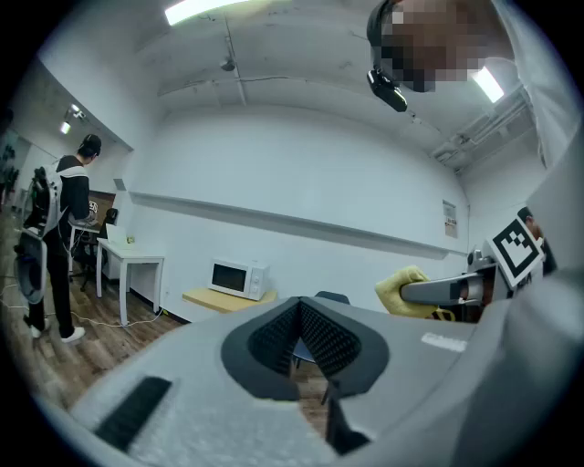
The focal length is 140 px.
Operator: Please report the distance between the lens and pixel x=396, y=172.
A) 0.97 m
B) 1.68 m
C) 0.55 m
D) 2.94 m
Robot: B
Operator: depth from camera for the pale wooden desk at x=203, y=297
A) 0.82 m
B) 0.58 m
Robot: A
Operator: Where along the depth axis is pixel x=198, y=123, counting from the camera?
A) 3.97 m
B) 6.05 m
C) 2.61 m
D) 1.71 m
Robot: D
